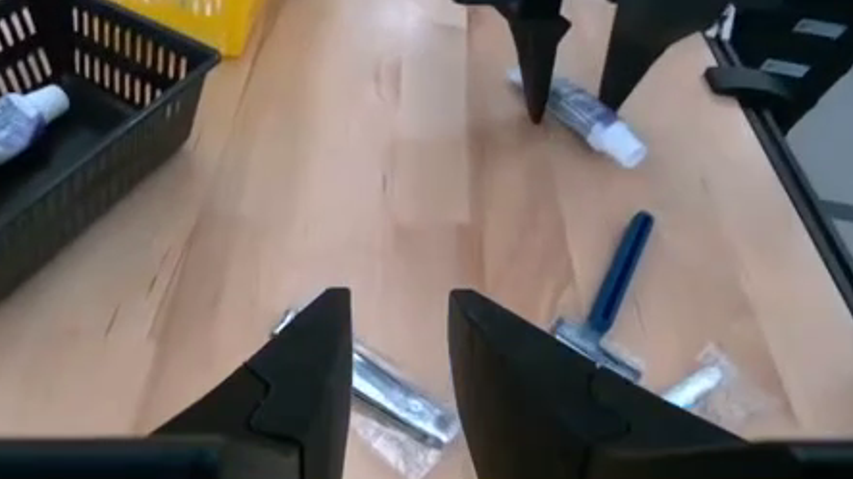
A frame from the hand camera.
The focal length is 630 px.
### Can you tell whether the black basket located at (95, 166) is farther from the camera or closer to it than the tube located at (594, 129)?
closer

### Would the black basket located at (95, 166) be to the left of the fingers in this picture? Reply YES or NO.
YES

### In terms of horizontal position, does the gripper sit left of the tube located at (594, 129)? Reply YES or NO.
YES

